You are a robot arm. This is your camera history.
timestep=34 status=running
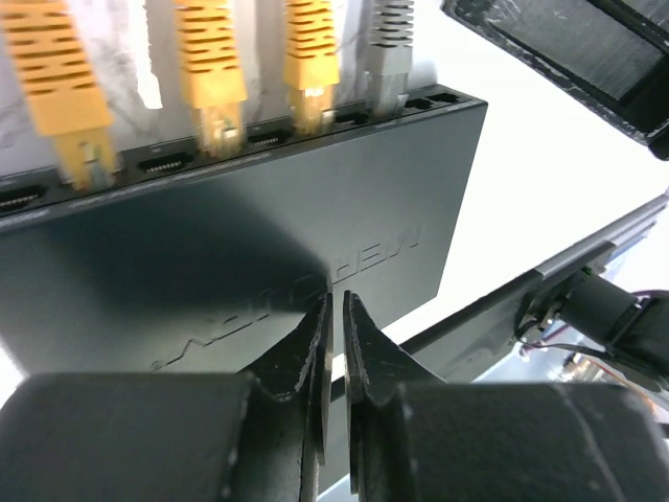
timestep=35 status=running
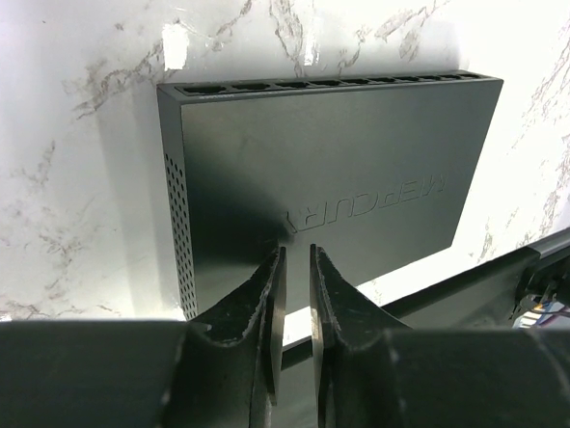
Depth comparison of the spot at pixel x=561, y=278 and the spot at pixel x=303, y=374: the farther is the spot at pixel x=561, y=278.
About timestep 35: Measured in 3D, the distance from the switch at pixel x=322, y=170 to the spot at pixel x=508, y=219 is 25.0cm.
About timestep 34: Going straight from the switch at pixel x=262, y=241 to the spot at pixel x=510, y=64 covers 15.0cm.
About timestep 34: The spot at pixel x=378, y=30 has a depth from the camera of 12.6cm.
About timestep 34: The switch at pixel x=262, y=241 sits 11.7cm from the camera.
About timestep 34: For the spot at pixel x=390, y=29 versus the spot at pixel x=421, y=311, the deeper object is the spot at pixel x=421, y=311.
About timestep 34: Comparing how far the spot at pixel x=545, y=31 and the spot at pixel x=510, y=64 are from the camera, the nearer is the spot at pixel x=545, y=31.
